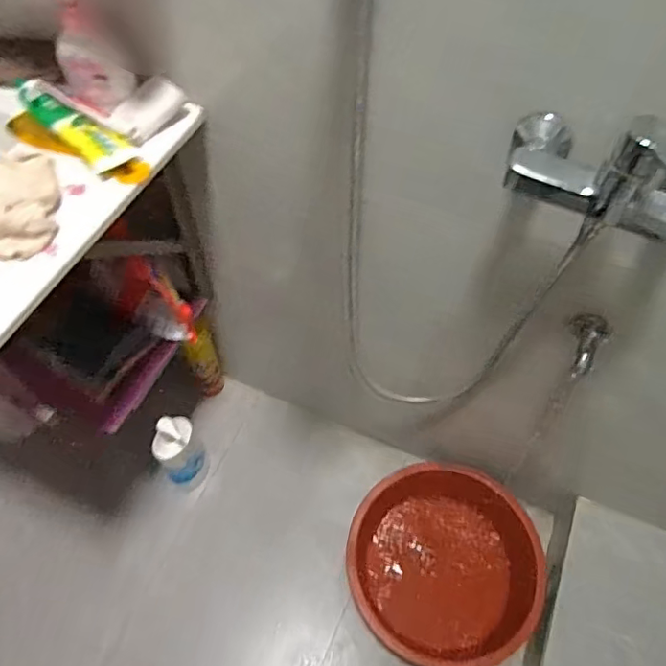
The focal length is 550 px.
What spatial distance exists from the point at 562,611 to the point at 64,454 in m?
1.092

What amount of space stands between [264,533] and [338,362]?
434 millimetres

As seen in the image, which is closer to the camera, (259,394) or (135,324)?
(135,324)

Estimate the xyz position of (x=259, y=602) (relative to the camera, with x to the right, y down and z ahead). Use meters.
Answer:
(-0.154, 0.568, 1.162)

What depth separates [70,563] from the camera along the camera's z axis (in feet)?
4.028

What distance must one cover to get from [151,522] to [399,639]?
0.585 m

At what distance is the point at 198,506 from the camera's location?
125.4 cm

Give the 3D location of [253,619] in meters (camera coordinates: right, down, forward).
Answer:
(-0.165, 0.599, 1.152)

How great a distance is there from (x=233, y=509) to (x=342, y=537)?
0.253 m

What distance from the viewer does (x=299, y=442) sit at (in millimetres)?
1269

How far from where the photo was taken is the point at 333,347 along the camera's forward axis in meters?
1.394

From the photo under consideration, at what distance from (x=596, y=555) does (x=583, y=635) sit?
0.145m

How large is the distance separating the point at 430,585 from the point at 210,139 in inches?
37.60

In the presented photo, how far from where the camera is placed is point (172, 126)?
2.308 ft

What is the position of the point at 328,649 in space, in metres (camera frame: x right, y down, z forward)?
(-0.008, 0.638, 1.107)

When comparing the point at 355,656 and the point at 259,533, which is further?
the point at 259,533

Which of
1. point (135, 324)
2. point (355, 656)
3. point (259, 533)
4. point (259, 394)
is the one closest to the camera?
point (135, 324)

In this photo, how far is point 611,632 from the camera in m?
0.986

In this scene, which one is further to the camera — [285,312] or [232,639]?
[285,312]

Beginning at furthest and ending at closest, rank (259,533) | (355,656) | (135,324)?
(259,533)
(355,656)
(135,324)

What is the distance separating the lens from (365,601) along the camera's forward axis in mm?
1113

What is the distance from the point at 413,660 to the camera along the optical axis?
1084 mm

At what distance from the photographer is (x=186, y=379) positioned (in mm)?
1277
